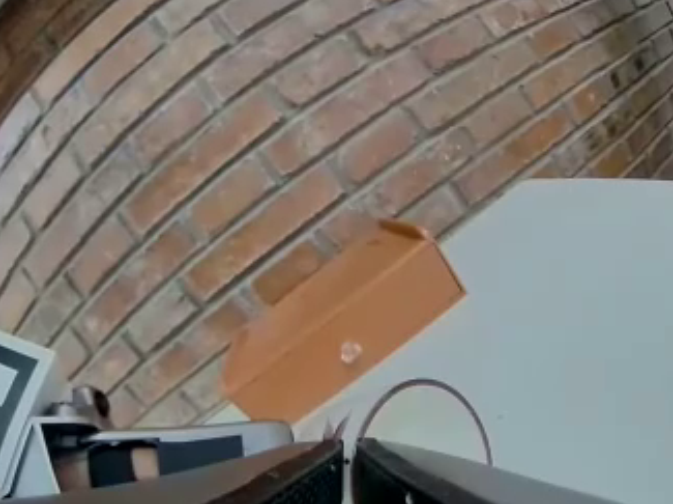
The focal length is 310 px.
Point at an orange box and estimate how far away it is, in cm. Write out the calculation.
Pixel: (346, 322)
Edges: (237, 407), (437, 245)
Span in pixels = sqrt((437 - 237)^2 + (407 - 245)^2) = 257 px
Physical span ≈ 24.0 cm
Depth = focal length * physical span / span in pixels = 310 * 24.0 / 257 = 28.9 cm
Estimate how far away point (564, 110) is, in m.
0.40
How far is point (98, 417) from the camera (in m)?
0.13
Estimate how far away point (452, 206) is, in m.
0.41
